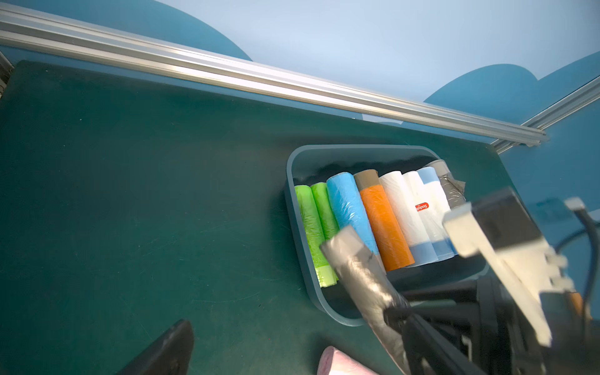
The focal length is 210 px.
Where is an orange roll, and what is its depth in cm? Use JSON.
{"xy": [386, 227], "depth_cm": 29.8}
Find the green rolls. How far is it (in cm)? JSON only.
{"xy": [313, 223], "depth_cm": 31.2}
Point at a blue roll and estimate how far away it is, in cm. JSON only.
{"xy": [349, 207], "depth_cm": 29.7}
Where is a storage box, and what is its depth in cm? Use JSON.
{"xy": [291, 207], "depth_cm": 30.1}
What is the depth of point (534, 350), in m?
0.133
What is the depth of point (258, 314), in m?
0.283
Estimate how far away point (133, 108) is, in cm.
33.4
